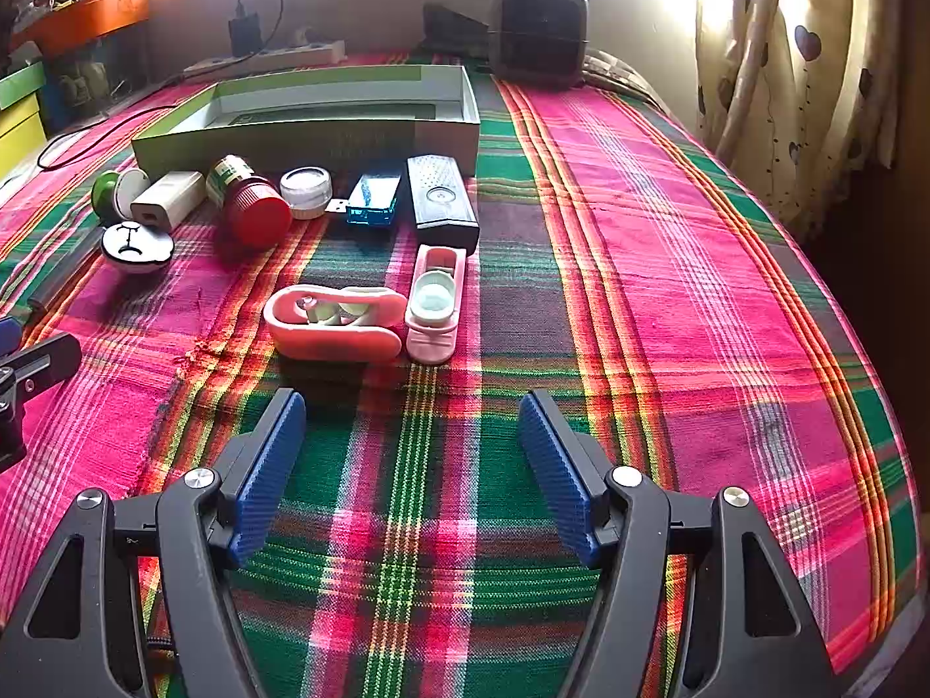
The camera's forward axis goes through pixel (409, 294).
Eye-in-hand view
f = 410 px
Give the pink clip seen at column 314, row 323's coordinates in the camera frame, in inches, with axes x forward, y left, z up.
[5.4, 1.3, -0.4]
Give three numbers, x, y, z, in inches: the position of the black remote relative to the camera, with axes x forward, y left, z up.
[6.6, -0.6, 1.2]
